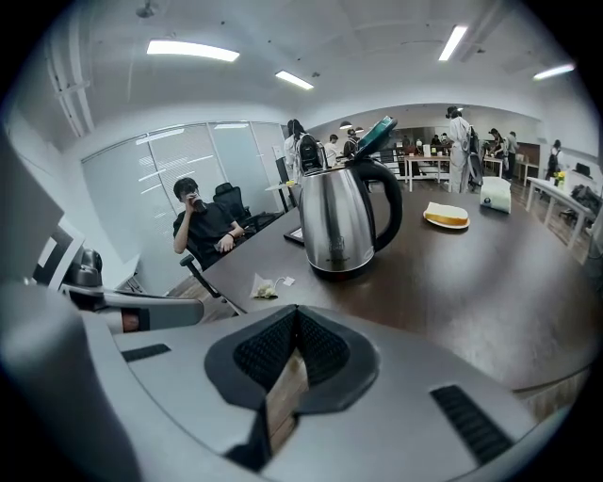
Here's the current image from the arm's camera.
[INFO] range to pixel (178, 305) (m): 0.122
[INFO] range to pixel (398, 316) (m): 0.192
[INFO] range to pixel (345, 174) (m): 0.227
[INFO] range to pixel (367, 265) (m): 0.290
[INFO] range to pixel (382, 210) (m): 0.525
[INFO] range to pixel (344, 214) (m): 0.243
